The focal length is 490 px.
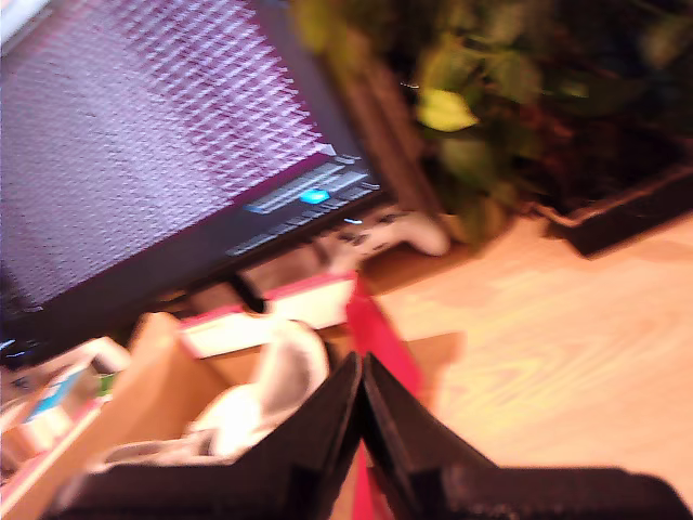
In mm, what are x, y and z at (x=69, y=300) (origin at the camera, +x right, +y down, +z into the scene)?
(-347, 50, 608)

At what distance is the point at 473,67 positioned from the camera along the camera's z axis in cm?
37.6

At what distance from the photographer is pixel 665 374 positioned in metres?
0.29

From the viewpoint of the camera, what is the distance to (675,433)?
259 mm

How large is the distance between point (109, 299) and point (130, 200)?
141 millimetres

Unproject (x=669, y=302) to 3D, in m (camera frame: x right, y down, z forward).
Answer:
(0.216, 0.029, 0.337)

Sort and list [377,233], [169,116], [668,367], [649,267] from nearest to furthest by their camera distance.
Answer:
[668,367] < [649,267] < [169,116] < [377,233]

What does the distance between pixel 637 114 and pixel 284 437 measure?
0.46 meters

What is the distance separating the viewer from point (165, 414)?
1.407ft

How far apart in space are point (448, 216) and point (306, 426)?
480 mm

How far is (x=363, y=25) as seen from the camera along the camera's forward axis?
46.7 centimetres

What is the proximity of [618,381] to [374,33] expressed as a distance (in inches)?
14.60

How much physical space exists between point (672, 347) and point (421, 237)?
0.995ft

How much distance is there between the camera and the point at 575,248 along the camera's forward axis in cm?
43.6

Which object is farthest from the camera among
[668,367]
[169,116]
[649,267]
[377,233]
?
[377,233]

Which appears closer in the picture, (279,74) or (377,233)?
(279,74)

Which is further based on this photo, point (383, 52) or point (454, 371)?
point (383, 52)

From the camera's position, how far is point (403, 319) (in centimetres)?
49.8

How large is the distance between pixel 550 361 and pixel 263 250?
0.29m

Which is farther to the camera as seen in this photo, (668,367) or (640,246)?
(640,246)

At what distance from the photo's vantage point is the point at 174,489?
54 mm

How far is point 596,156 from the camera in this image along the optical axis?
1.468 ft

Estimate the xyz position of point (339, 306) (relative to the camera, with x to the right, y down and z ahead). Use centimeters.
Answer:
(-1.0, 3.6, 37.7)
